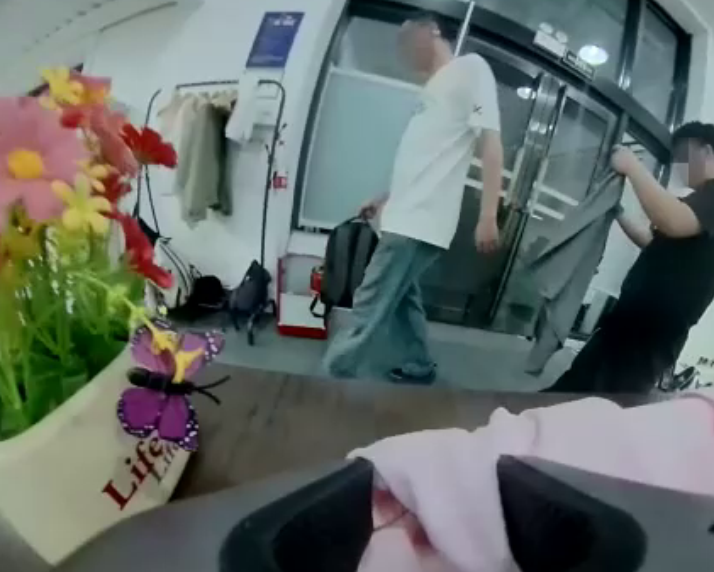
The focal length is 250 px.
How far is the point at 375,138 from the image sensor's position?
192.1 centimetres

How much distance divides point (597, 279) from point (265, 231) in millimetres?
3096

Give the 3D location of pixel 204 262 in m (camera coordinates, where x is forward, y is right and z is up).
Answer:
(1.968, -1.168, 0.203)

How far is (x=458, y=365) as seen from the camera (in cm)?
162.2

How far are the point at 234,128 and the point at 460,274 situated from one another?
6.288 ft

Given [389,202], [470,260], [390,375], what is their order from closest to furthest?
1. [389,202]
2. [390,375]
3. [470,260]

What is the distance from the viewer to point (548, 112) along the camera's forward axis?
159.0 centimetres

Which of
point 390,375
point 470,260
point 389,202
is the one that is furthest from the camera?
point 470,260

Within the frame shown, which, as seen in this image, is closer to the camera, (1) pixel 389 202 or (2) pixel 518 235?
(1) pixel 389 202

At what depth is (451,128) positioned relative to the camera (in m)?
0.815

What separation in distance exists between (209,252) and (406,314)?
1570 millimetres

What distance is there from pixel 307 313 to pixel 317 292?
14.5 cm

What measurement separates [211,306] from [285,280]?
56.2 cm

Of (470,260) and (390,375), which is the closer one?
(390,375)

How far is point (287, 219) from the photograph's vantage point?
6.634 ft

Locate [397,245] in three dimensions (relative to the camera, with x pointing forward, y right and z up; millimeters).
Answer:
(937, 143, 150)

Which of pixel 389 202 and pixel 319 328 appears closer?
pixel 389 202

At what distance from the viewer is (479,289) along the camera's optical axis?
83.24 inches

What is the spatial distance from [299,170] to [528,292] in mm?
2242

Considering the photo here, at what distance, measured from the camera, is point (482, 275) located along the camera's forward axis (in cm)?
207.4

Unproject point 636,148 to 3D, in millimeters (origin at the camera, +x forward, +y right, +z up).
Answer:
(1503, 2601, 1589)

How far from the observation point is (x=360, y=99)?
6.074 feet

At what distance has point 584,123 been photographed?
154.0 cm
